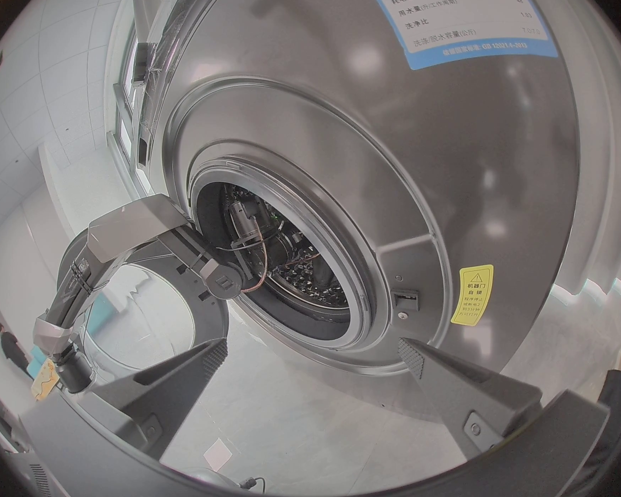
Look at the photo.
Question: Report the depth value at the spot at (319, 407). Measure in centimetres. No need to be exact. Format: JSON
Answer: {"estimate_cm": 43}

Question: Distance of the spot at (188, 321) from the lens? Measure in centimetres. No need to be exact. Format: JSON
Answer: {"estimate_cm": 35}

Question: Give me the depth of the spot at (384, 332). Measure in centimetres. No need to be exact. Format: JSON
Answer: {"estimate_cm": 17}

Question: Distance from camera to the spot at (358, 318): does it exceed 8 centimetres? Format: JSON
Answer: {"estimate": true}

